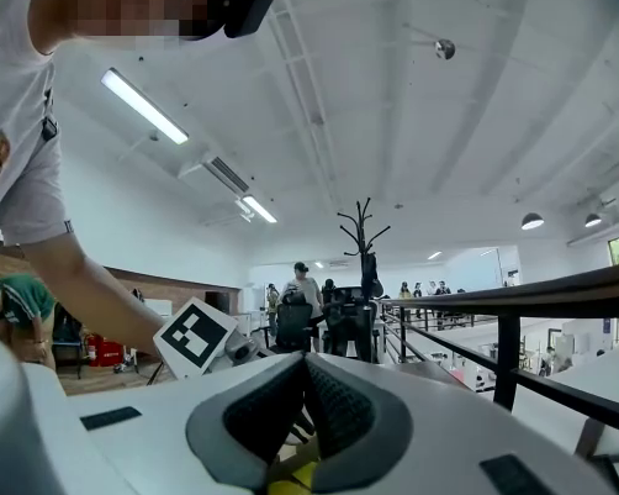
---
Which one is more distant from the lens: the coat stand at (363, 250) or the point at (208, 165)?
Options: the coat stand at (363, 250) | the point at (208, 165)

the point at (208, 165)

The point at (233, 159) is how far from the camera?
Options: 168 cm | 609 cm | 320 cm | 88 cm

320 cm

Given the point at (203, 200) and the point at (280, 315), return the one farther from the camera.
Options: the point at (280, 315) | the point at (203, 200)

the point at (203, 200)

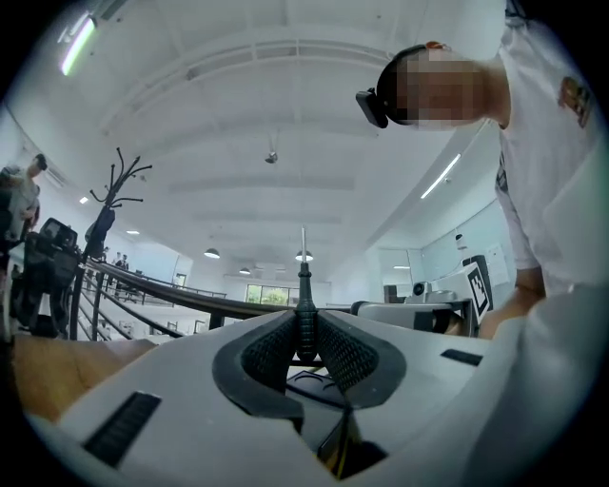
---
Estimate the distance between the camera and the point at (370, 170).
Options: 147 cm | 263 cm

263 cm

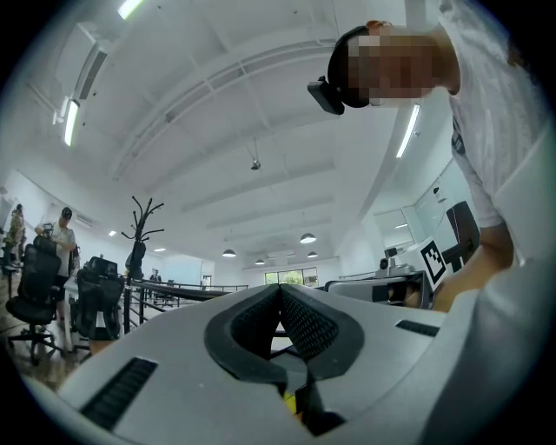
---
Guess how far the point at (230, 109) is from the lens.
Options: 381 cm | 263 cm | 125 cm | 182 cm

182 cm

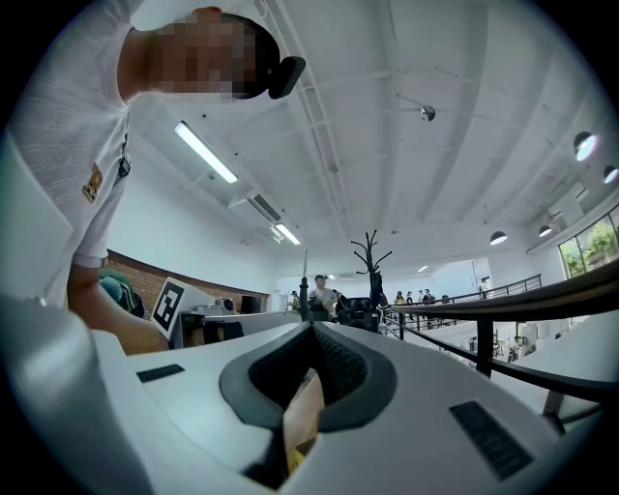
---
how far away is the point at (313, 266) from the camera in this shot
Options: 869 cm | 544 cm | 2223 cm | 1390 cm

544 cm

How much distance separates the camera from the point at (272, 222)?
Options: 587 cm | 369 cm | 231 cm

369 cm

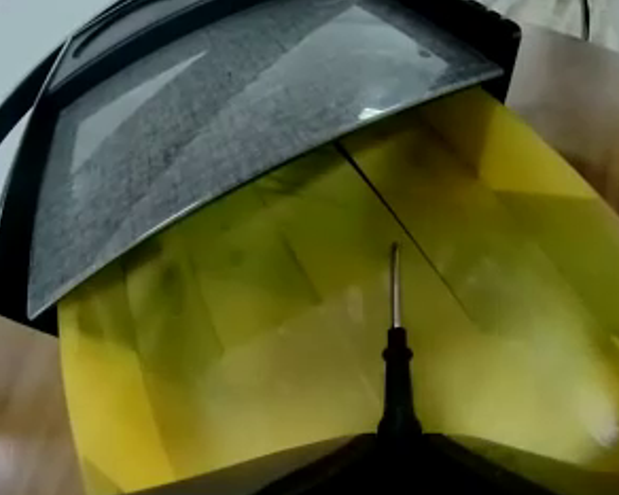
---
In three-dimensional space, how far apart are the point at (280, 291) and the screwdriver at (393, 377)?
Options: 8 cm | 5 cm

8 cm

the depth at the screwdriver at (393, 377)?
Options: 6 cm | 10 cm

10 cm

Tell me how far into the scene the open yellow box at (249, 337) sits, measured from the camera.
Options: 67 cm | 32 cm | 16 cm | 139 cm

16 cm

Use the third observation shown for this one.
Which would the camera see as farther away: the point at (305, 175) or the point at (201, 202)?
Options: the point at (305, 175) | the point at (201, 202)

the point at (201, 202)

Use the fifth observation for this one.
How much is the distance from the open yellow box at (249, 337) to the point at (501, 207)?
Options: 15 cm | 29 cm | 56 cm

15 cm

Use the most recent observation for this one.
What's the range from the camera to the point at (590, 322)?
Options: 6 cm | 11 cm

11 cm

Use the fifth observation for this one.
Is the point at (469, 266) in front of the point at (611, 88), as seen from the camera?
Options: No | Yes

Yes

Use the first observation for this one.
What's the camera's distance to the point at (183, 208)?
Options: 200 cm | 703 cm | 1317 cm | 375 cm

375 cm

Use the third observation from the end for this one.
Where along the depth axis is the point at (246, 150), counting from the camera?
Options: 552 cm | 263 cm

263 cm

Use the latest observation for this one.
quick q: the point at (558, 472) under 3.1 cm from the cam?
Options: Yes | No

No

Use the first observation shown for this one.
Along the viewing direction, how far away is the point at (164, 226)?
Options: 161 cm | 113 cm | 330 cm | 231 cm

330 cm

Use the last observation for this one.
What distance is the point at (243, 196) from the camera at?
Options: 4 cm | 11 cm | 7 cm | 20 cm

20 cm

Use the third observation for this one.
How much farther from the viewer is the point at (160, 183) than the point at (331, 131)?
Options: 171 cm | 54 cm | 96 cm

54 cm

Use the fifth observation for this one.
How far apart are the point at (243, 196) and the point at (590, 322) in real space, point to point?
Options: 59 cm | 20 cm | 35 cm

20 cm

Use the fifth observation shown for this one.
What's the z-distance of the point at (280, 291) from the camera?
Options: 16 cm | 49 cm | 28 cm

16 cm

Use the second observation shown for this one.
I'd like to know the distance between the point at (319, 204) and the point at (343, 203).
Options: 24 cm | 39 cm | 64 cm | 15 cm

64 cm

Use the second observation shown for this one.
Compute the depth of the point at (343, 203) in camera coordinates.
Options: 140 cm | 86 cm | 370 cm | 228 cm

370 cm

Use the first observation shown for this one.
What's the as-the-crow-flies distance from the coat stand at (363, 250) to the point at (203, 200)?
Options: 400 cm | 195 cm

400 cm

